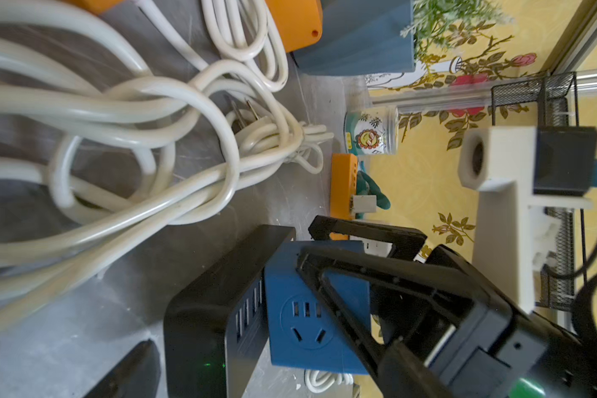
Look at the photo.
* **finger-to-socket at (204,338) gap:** 4 cm.
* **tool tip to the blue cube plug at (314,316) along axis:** 5 cm.
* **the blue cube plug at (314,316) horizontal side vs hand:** Right.
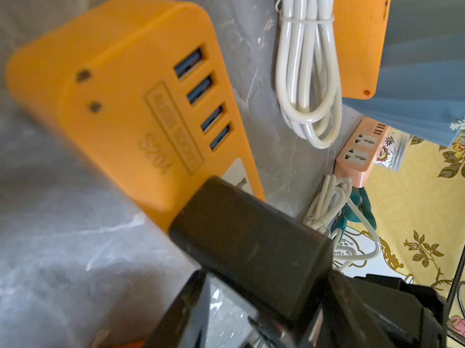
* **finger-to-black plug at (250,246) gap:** 2 cm.
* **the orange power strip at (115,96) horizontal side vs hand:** Left.
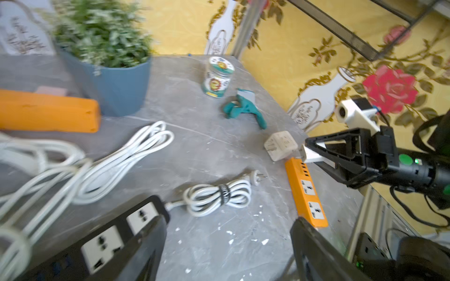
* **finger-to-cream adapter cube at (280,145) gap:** 34 cm.
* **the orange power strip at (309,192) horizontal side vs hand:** Right.
